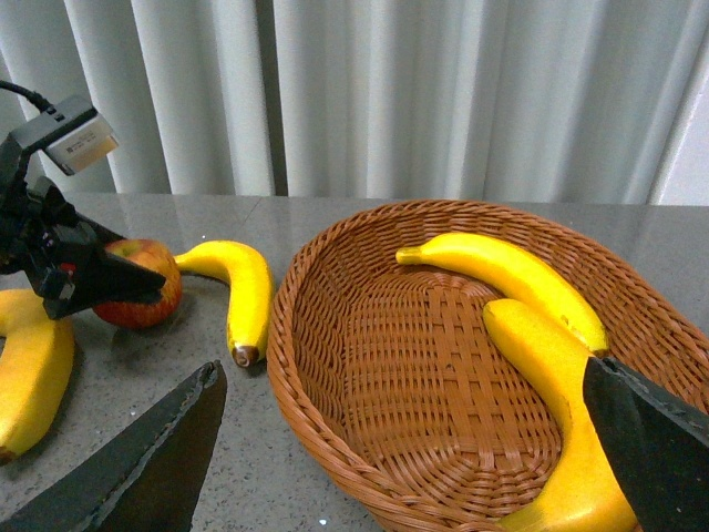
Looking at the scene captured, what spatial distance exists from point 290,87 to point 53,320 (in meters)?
0.40

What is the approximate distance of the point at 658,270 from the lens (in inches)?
18.35

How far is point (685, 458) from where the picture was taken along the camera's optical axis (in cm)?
7.3

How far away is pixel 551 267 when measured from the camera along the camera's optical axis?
14.39 inches

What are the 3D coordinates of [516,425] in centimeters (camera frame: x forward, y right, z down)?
(27.0, 9.9, 9.4)

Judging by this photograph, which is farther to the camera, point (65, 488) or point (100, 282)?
point (100, 282)

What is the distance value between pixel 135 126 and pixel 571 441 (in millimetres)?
660

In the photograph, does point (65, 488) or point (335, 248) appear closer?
point (65, 488)

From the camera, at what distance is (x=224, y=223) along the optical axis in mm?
557

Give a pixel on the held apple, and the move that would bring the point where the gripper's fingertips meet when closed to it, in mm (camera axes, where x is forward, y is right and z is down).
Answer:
(142, 315), offset (238, -172, 11)

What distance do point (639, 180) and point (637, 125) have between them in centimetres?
7.8

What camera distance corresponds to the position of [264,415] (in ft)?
0.95

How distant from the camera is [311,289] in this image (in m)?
0.33

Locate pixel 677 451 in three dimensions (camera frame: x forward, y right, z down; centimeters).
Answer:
(7.4, 5.5, 3.1)

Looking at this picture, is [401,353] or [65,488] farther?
[401,353]

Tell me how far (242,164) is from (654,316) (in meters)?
0.54

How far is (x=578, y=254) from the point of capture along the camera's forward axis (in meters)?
0.37

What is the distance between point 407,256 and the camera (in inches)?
16.08
